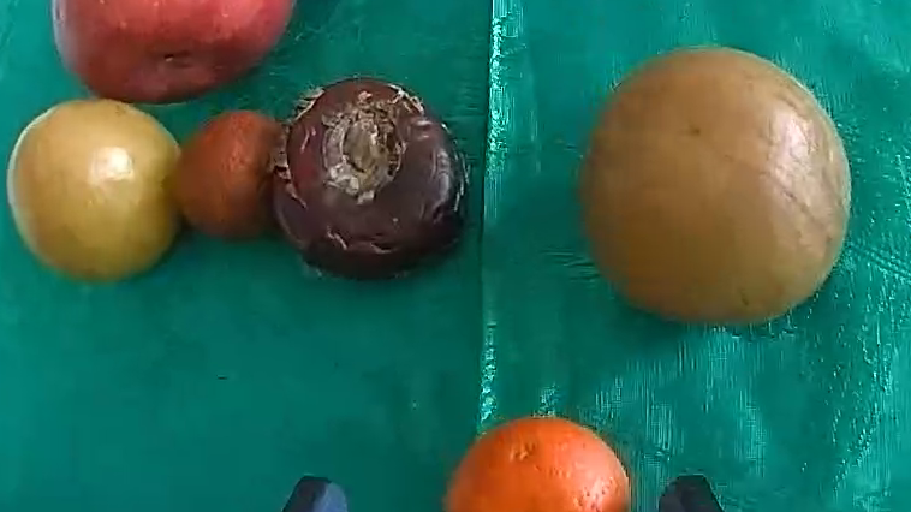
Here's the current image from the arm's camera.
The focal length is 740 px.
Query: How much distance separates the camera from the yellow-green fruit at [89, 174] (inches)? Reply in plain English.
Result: The distance between the lens and the yellow-green fruit at [89, 174] is 6.1 inches.
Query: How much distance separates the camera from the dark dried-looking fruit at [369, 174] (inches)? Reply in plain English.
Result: The distance between the lens and the dark dried-looking fruit at [369, 174] is 5.8 inches.
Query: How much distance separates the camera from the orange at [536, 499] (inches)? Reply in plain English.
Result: The distance between the lens and the orange at [536, 499] is 4.6 inches.
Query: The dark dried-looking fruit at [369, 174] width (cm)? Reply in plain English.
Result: The width of the dark dried-looking fruit at [369, 174] is 4.0 centimeters.
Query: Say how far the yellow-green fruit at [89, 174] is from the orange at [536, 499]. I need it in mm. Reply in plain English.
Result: Measured point to point, the yellow-green fruit at [89, 174] and the orange at [536, 499] are 127 millimeters apart.
